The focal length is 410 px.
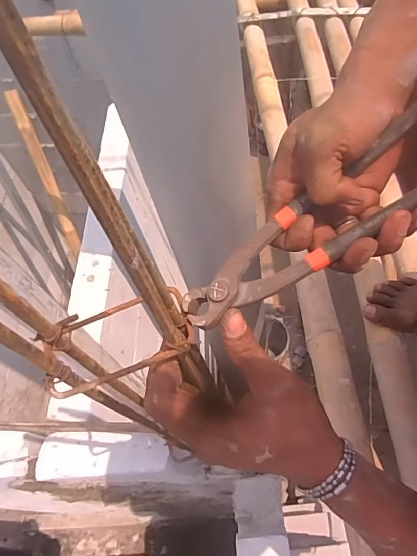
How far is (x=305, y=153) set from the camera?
25.4 centimetres

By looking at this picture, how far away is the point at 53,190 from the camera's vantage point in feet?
7.526

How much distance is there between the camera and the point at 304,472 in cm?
27.2

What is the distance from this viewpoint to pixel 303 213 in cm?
27.5

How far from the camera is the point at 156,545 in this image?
2.366m

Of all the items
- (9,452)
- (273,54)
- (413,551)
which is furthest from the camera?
(273,54)

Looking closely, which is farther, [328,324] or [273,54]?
[273,54]

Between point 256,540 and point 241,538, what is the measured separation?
23 mm

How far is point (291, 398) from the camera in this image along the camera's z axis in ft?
0.867

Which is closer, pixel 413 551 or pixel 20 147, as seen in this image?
pixel 413 551

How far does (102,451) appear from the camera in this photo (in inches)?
26.99

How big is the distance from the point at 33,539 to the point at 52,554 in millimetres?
159

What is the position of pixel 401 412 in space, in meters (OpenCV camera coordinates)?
(0.270, 0.187, 0.551)

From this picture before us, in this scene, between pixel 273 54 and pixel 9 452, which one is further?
pixel 273 54

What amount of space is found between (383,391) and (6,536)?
2460mm

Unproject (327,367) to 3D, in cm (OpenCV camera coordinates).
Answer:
(18.4, 13.7, 61.5)

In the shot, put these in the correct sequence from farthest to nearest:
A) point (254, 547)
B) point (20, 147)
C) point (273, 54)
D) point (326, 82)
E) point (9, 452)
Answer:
point (20, 147), point (273, 54), point (326, 82), point (9, 452), point (254, 547)

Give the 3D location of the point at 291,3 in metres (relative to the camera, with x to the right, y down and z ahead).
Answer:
(0.246, -0.805, 1.159)

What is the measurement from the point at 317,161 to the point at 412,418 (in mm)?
450

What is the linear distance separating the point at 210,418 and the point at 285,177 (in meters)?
0.167

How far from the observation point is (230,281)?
11.00 inches

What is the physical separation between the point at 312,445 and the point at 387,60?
0.267m

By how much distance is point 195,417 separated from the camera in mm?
267
